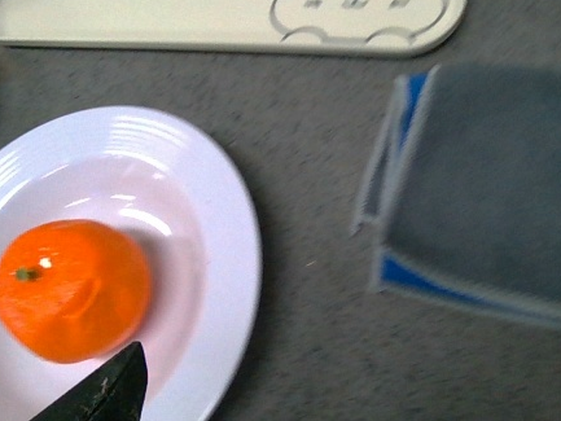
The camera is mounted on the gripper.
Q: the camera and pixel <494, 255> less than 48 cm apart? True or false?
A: True
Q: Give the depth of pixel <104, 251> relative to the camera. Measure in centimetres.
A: 25.9 cm
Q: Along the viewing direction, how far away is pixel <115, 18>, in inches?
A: 16.0 in
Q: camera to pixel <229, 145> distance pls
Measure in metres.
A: 0.330 m
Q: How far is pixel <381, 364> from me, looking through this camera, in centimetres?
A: 24.7 cm
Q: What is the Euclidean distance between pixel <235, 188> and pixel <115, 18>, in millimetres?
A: 213 mm
